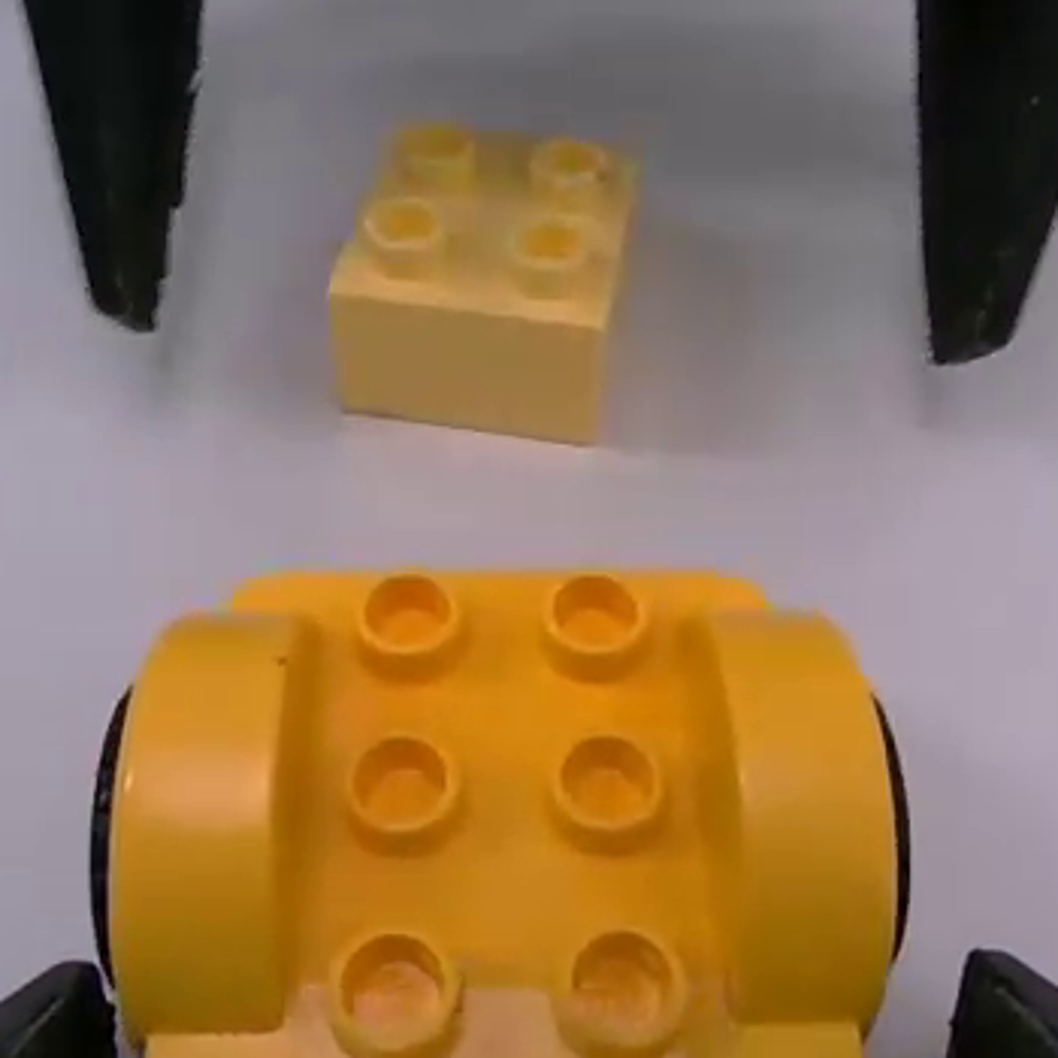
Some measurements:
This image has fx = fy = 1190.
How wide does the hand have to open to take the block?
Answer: Looks like 0.032 metres.
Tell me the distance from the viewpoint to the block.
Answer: 0.133 metres from the camera.
